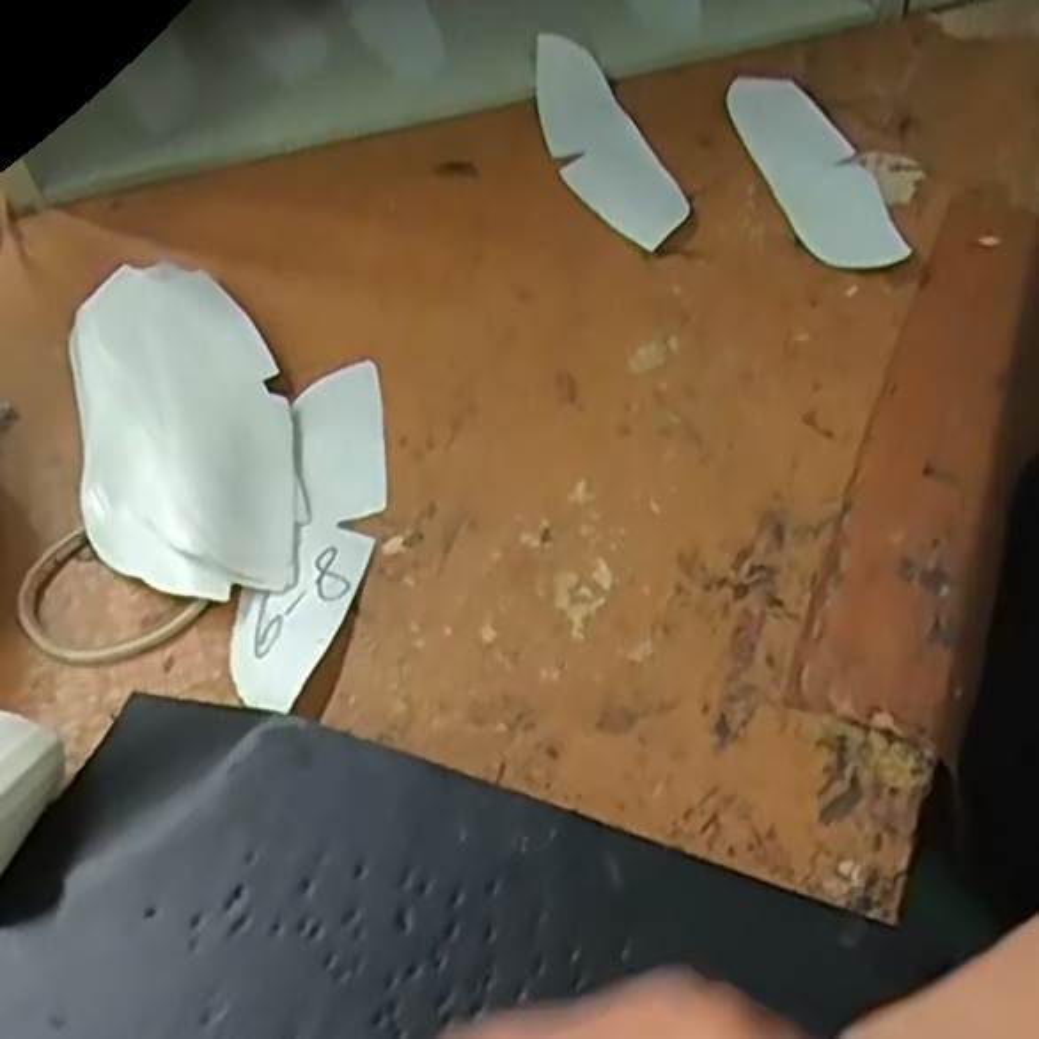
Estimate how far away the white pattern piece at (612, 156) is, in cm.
65.8
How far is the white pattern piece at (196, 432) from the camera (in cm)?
53.1
